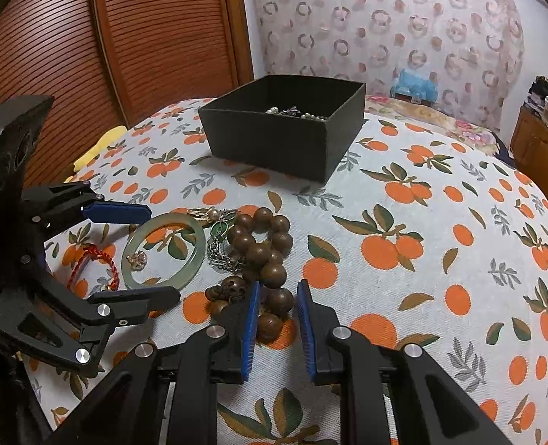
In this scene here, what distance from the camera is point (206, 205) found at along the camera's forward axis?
189mm

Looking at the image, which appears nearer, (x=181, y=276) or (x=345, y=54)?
(x=181, y=276)

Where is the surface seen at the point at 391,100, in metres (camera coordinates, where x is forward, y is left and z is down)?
(1.062, -0.651, -0.686)

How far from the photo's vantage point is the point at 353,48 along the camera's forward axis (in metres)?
1.460

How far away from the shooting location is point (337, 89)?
0.230 metres

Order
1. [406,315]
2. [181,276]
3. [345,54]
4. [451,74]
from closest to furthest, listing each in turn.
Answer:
[406,315] < [181,276] < [451,74] < [345,54]

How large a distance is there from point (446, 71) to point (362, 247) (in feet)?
6.695

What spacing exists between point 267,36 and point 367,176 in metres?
2.279

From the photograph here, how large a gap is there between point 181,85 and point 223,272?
1.090 m

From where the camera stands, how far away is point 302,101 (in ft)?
0.862

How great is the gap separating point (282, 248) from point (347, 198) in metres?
0.070

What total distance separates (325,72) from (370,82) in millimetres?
408

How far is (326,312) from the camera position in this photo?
0.294 feet

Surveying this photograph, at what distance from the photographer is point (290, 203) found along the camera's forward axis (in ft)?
0.586

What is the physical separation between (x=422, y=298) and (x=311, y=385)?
8.0 cm

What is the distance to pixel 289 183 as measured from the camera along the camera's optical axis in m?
0.193

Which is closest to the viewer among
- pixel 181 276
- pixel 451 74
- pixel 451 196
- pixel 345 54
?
pixel 181 276

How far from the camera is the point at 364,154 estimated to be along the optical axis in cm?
21.4

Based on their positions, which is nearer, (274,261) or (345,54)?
(274,261)

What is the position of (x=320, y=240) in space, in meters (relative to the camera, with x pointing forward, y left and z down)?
(0.152, -0.030, 0.012)

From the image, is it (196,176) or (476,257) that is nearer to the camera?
(476,257)

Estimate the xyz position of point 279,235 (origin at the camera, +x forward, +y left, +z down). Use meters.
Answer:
(0.145, -0.003, 0.008)

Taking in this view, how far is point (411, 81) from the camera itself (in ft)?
4.532
